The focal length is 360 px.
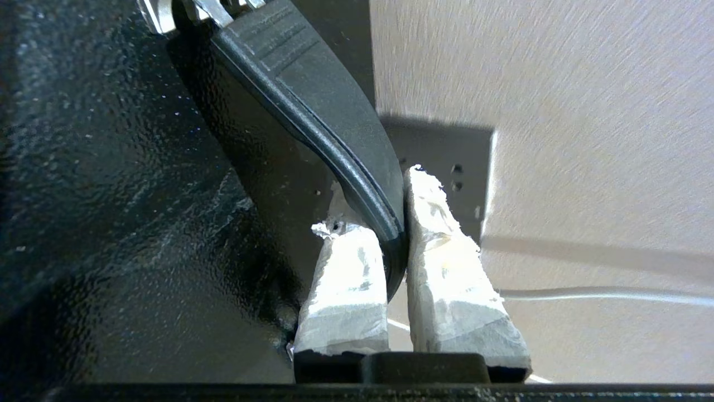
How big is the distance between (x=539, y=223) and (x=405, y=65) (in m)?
0.166

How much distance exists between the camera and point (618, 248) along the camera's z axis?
275 millimetres

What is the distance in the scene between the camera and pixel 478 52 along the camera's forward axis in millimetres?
209

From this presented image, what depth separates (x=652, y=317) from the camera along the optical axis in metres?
0.317

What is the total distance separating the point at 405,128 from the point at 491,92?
0.065 metres

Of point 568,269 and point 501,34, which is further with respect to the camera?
point 568,269

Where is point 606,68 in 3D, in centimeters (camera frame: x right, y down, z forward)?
(13.3, -7.2, 19.0)

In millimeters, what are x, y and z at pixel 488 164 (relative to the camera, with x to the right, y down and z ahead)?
(96, -28, 263)

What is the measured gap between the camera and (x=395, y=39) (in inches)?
8.70

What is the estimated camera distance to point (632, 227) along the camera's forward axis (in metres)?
0.257

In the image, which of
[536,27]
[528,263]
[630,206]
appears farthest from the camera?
[528,263]

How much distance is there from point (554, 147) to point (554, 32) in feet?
0.251

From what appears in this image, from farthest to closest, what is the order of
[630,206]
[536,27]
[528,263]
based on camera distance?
[528,263], [630,206], [536,27]

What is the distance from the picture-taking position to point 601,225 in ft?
0.873

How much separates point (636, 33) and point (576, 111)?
4.8 cm

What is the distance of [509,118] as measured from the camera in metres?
0.231

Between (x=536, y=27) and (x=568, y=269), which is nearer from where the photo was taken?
(x=536, y=27)

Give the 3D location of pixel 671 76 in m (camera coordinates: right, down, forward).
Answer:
(0.160, -0.065, 0.181)

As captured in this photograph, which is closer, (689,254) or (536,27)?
(536,27)

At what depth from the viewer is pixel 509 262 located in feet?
1.098

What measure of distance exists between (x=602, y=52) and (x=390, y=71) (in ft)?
0.387

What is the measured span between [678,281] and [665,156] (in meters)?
0.128

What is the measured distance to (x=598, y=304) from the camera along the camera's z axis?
0.331 m
